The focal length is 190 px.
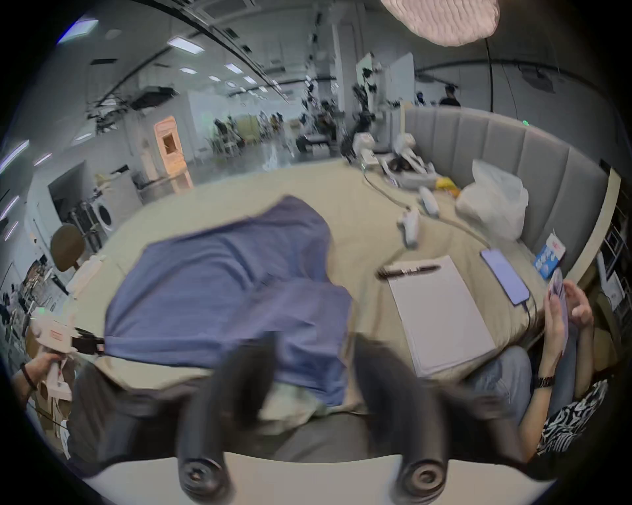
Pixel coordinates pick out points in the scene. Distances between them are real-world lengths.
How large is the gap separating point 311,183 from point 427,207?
470 mm

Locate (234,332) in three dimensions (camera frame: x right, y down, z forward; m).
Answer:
(-0.134, 0.131, 0.270)

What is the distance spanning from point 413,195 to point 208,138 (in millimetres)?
7348

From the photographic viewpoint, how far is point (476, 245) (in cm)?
36.8

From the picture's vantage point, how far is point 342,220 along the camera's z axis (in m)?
0.501

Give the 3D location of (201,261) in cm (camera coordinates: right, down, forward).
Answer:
(-29.6, 2.2, 42.4)

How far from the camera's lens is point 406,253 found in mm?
377

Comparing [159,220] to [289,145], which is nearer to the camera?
[159,220]

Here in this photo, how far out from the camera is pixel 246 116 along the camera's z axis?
17.248 ft

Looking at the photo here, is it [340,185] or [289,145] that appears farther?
[289,145]

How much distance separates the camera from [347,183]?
2.336 feet

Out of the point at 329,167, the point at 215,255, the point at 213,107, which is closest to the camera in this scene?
the point at 215,255

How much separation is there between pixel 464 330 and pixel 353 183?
63.6cm

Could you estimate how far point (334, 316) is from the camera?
26.5cm

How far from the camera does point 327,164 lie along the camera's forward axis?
3.210 feet

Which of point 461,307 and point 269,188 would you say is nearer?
point 461,307

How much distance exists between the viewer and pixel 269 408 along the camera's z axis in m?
0.180

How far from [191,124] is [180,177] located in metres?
2.276

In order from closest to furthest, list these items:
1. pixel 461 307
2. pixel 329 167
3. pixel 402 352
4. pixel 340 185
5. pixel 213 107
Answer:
pixel 402 352
pixel 461 307
pixel 340 185
pixel 329 167
pixel 213 107

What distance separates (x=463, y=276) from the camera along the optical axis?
0.997 feet

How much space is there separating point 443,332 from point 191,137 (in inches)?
308.73

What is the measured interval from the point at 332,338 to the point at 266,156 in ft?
15.421

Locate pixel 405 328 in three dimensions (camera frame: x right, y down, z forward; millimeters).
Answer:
(136, 116, 250)
